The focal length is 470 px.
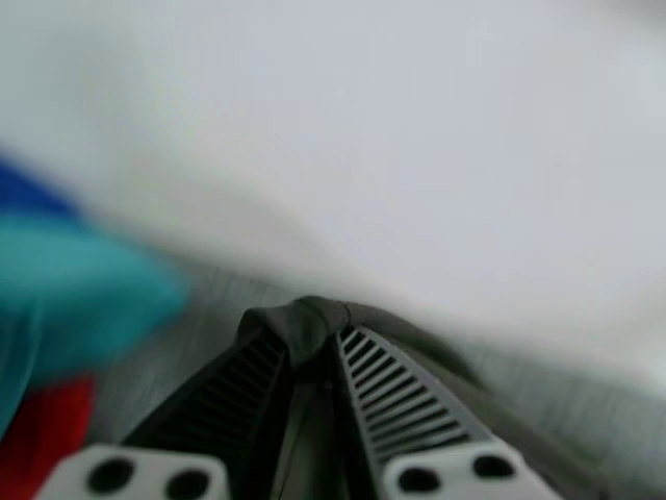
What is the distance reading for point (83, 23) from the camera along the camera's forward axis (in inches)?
8.53

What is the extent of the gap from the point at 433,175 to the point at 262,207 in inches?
3.37

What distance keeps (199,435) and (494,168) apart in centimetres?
19.0

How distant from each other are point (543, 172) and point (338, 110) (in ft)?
0.335

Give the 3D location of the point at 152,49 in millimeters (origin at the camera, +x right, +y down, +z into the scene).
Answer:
(-79, -91, 218)

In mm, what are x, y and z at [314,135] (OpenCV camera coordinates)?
(-5, -54, 229)

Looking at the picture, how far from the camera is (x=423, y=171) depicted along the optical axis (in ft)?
0.753

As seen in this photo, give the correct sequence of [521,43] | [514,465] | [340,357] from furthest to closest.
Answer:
1. [521,43]
2. [340,357]
3. [514,465]

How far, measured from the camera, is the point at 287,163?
23.4 cm

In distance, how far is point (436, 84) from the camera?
0.707 feet

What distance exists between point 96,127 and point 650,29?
10.14 inches

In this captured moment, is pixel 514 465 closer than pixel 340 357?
Yes

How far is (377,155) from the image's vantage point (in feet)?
0.752

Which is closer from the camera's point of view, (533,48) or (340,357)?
(340,357)

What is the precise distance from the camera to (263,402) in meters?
0.096

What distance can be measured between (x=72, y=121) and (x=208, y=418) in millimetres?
192

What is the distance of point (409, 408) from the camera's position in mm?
90

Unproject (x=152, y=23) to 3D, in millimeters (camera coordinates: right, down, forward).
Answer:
(-77, -100, 213)

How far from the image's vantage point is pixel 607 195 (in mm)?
226

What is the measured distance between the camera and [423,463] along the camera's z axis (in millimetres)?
73

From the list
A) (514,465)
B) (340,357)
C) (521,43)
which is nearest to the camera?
(514,465)

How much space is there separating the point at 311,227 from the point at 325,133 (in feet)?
0.153
